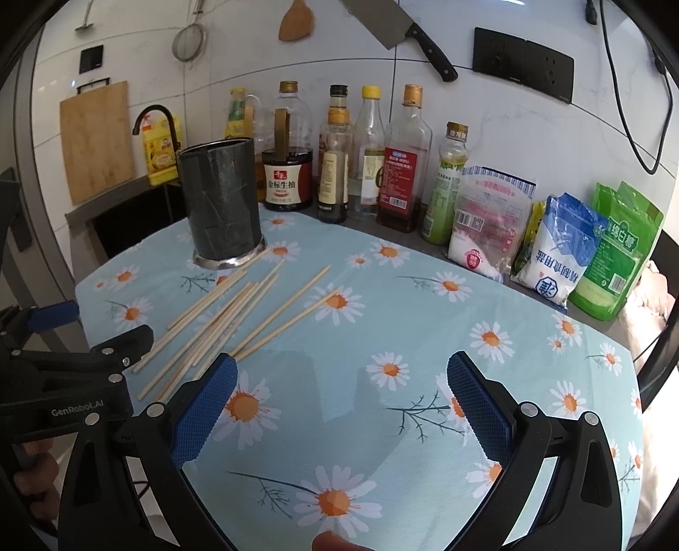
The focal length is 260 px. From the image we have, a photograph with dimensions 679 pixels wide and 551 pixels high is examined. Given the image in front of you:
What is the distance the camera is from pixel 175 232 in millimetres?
422

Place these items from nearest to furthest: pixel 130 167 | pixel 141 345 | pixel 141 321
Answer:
1. pixel 141 345
2. pixel 141 321
3. pixel 130 167

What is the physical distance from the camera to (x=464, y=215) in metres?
0.35

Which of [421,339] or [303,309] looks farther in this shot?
[303,309]

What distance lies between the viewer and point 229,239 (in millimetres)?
326

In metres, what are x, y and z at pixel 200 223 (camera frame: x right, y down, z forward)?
(-0.182, -0.077, 0.303)

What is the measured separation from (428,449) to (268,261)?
0.30 meters

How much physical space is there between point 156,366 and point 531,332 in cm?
43.7

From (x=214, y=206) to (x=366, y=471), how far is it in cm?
32.1

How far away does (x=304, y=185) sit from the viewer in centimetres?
47.7

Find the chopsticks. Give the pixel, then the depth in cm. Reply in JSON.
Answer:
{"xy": [238, 309], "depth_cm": 28.0}

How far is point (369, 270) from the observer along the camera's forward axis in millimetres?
353

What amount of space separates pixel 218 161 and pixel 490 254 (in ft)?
1.26

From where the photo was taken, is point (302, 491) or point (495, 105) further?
point (495, 105)

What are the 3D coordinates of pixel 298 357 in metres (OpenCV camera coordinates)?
(-0.038, 0.071, 0.237)

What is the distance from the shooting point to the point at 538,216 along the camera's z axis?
0.33 metres

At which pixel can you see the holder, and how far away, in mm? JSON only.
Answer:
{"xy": [221, 203], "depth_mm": 291}

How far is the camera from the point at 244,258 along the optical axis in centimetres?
35.1

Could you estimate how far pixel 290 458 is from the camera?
0.523 feet
